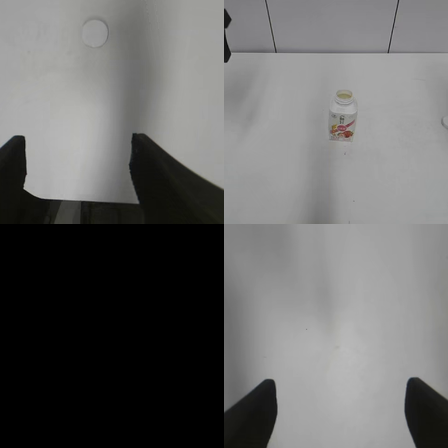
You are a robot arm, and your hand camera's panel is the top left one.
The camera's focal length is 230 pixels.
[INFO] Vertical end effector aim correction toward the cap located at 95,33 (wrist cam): up
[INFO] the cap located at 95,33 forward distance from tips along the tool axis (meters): 0.248
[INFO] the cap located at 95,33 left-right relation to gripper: right
